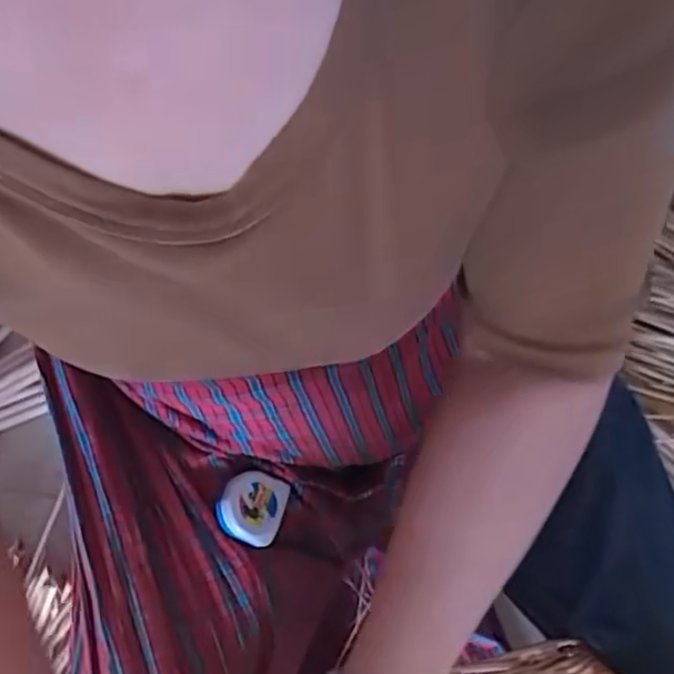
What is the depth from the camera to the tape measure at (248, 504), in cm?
51.7
